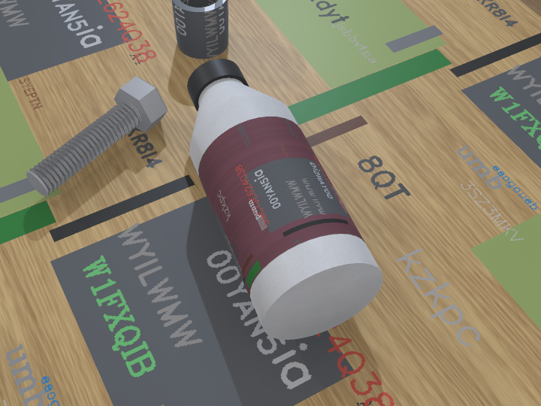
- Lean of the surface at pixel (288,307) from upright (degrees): 0°
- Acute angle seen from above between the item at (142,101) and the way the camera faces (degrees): 37°
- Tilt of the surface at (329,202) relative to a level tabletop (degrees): 34°
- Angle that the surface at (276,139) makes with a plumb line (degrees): 78°
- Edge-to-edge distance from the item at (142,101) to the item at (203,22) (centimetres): 5 centimetres
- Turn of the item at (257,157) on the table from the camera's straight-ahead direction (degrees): 23°
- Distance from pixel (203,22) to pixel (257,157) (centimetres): 13 centimetres
